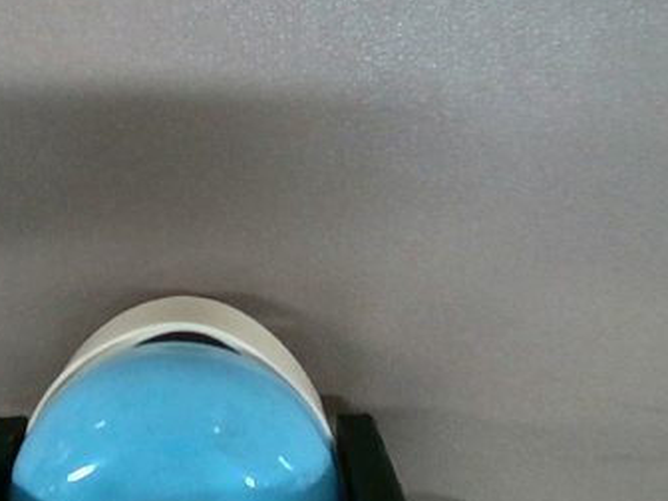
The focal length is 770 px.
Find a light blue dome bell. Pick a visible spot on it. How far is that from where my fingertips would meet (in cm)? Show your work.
Where the fingertips would meet: pixel (180, 448), depth ~ 16.4 cm
Light blue dome bell: pixel (175, 494), depth ~ 12.1 cm
Ahead = object depth - fingertip depth = 12.1 - 16.4 = -4.3 cm
Right of the fingertips ~ 0.2 cm
Down from the fingertips ~ -0.8 cm
Distance = sqrt(ahead**2 + right**2 + down**2) = sqrt((-4.3)**2 + 0.2**2 + (-0.8)**2) = 4.4 cm
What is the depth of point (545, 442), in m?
0.161
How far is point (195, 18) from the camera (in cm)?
15.2
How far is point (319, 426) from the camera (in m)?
0.137
